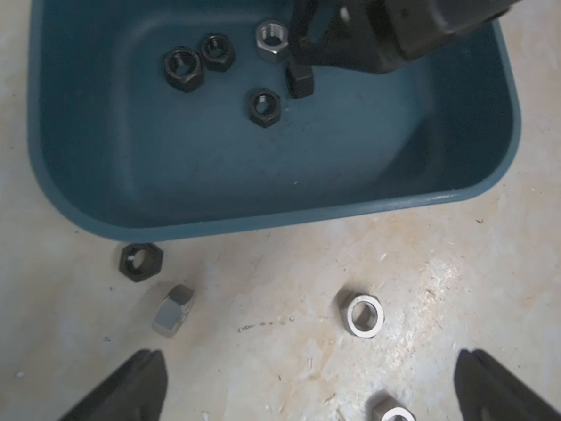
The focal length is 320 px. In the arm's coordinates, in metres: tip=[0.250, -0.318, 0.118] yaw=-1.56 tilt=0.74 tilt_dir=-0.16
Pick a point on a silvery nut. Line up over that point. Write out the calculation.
Silvery nut: pixel (175, 307)
Spot straight below the gripper: (275, 310)
Error right in the image ≈ -0.054 m
Error up in the image ≈ 0.006 m
Image right, in the arm's axes = (cos(yaw), sin(yaw)) = (cos(-1.56), sin(-1.56)) = (0.011, -1.000)
Image up, in the arm's axes = (-sin(yaw), cos(yaw)) = (1.000, 0.011)
Move = error right * image right + error up * image up = -0.054 * (0.011, -1.000) + 0.006 * (1.000, 0.011) = (0.005, 0.054) m
New position = tip + move = (0.250, -0.318) + (0.005, 0.054) = (0.255, -0.264) m
Length of the move = sqrt(0.005^2 + 0.054^2) = 0.054 m
Lined up already (within 0.02 m)? 0.054 >= 0.02, so no
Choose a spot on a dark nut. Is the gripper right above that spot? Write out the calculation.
Dark nut: pixel (263, 98)
Spot straight below the gripper: (275, 310)
Error right in the image ≈ -0.011 m
Error up in the image ≈ 0.126 m
Image right, in the arm's axes = (cos(yaw), sin(yaw)) = (cos(-1.56), sin(-1.56)) = (0.011, -1.000)
Image up, in the arm's axes = (-sin(yaw), cos(yaw)) = (1.000, 0.011)
Move = error right * image right + error up * image up = -0.011 * (0.011, -1.000) + 0.126 * (1.000, 0.011) = (0.126, 0.012) m
New position = tip + move = (0.250, -0.318) + (0.126, 0.012) = (0.376, -0.306) m
Length of the move = sqrt(0.126^2 + 0.012^2) = 0.127 m
Lined up (within 0.02 m)? 0.127 >= 0.02, so no
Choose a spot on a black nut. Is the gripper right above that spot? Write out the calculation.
Black nut: pixel (141, 255)
Spot straight below the gripper: (275, 310)
Error right in the image ≈ -0.080 m
Error up in the image ≈ 0.030 m
Image right, in the arm's axes = (cos(yaw), sin(yaw)) = (cos(-1.56), sin(-1.56)) = (0.011, -1.000)
Image up, in the arm's axes = (-sin(yaw), cos(yaw)) = (1.000, 0.011)
Move = error right * image right + error up * image up = -0.080 * (0.011, -1.000) + 0.030 * (1.000, 0.011) = (0.029, 0.080) m
New position = tip + move = (0.250, -0.318) + (0.029, 0.080) = (0.279, -0.238) m
Length of the move = sqrt(0.029^2 + 0.080^2) = 0.085 m
Lined up (within 0.02 m)? 0.085 >= 0.02, so no
